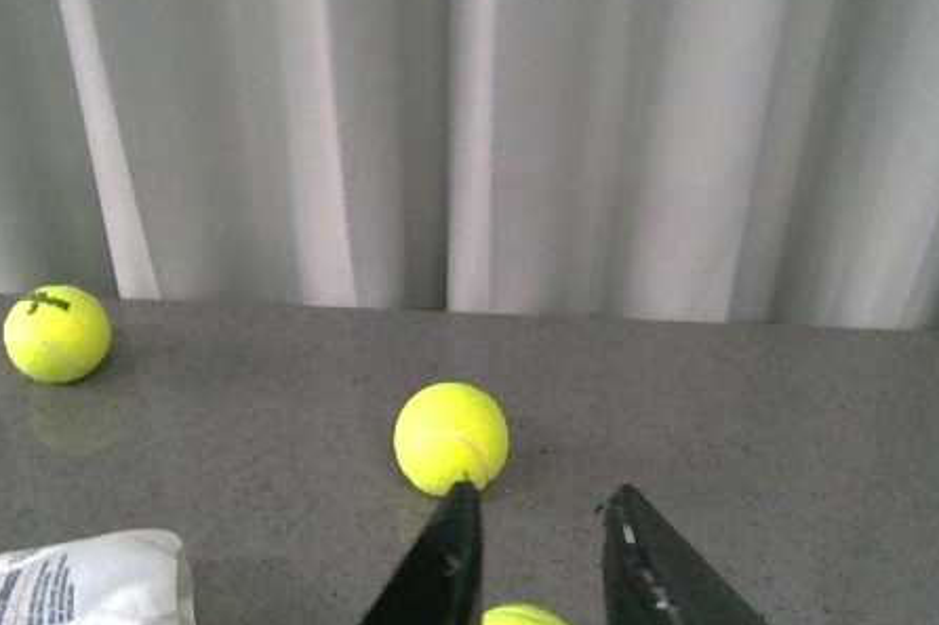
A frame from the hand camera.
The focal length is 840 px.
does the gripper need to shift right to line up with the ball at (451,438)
No
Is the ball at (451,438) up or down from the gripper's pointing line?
Down
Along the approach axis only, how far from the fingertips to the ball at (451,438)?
About 297 mm
